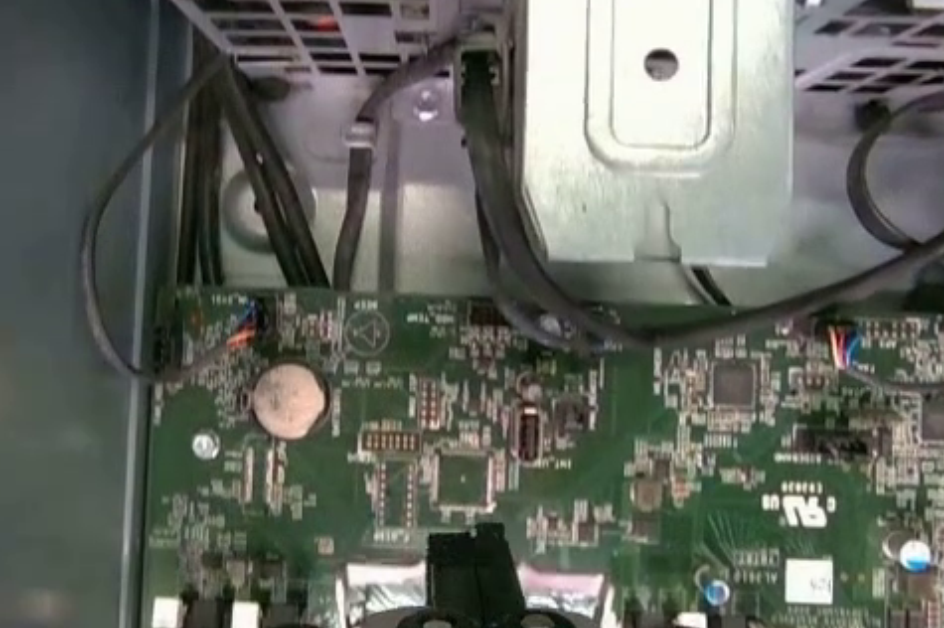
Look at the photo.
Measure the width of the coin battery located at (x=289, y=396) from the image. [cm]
2.2

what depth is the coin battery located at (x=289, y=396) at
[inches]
8.5

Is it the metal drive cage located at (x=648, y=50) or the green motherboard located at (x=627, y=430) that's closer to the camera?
metal drive cage

